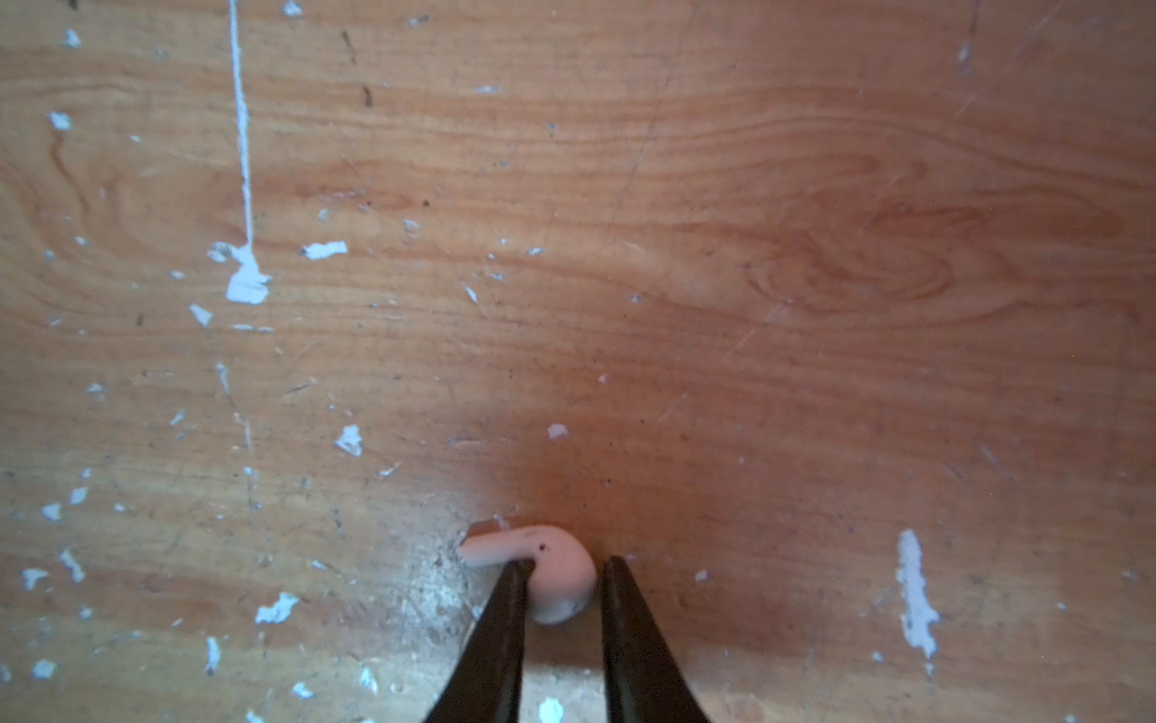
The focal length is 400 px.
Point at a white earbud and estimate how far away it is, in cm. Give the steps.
Position in the image: (563, 576)
Opposite edges: (498, 532), (585, 604)
Apparent size = √((585 - 498)² + (604 - 532)²) = 113 px
Real size ≈ 2.6 cm
Depth = focal length · real size / apparent size = 400 · 2.6 / 113 = 9.2 cm
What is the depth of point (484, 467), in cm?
9.9
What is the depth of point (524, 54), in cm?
9.5
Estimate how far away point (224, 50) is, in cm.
9.8
